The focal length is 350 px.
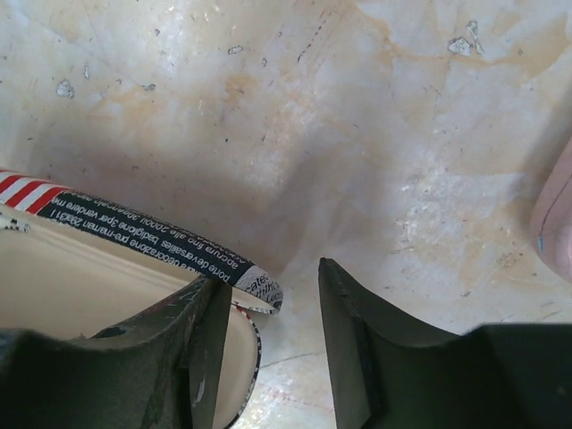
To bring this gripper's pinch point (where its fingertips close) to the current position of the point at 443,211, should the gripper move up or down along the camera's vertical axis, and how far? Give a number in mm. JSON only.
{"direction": "up", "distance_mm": 23}

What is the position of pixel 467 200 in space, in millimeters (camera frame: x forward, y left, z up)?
(142, -74, 7)

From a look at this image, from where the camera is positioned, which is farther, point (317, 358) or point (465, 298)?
point (317, 358)

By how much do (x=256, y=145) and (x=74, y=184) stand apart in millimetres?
99

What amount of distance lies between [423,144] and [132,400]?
129 millimetres

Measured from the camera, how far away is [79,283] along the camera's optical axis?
0.180m

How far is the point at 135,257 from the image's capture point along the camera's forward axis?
0.579 ft

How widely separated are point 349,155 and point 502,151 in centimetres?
5.9

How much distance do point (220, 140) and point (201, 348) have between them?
9.6 cm

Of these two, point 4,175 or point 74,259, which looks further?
point 74,259

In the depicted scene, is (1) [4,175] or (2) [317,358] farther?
(2) [317,358]

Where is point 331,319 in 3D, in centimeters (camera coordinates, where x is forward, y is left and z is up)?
(10.7, -1.4, -3.1)

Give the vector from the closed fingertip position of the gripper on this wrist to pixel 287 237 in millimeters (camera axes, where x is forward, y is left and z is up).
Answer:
(13, -4, 11)

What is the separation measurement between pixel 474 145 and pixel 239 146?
0.095m

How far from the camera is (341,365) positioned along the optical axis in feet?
0.292

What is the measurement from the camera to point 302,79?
140 millimetres

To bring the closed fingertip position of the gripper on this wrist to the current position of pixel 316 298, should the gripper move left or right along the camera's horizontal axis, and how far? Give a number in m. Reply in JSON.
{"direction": "right", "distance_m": 0.019}

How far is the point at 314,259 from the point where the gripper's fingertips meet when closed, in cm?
2.1

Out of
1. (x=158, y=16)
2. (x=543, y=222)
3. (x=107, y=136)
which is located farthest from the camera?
(x=107, y=136)

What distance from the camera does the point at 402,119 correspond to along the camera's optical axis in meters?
0.137

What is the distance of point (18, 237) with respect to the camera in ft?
0.600

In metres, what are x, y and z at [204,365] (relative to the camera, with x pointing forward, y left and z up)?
(0.089, 0.021, -0.038)

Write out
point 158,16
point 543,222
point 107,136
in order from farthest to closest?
point 107,136
point 158,16
point 543,222

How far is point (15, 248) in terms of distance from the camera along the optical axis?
183 mm

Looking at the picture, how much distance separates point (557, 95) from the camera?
0.125 m

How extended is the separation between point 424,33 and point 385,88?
2.3cm

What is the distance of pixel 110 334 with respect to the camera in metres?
0.071
